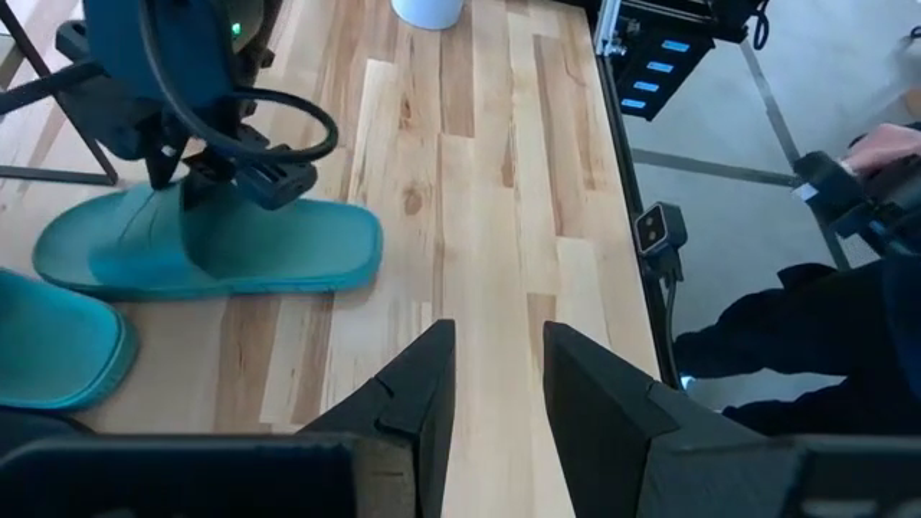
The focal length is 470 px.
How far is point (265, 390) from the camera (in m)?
0.376
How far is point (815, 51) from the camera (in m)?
2.460
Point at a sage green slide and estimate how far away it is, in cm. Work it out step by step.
Location: (68, 343)
Edges: (68, 291), (68, 407)
Size in the image = 407 - 291 = 116 px
True size: about 8.8 cm
Distance from the camera = focal length * true size / size in the image = 470 * 8.8 / 116 = 35.7 cm
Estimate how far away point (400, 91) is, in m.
0.556
